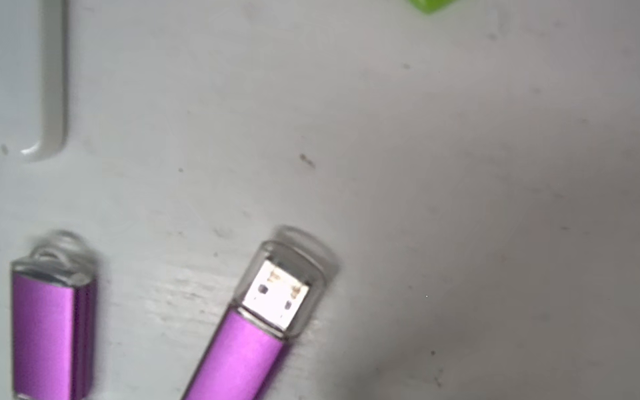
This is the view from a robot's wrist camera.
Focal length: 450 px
distance camera to pixel (571, 81):
88 mm
pixel (439, 339) distance from lens:
103 mm
camera-to-pixel (440, 28) distance:
93 mm
pixel (439, 339) → pixel (107, 261) length:
83 mm
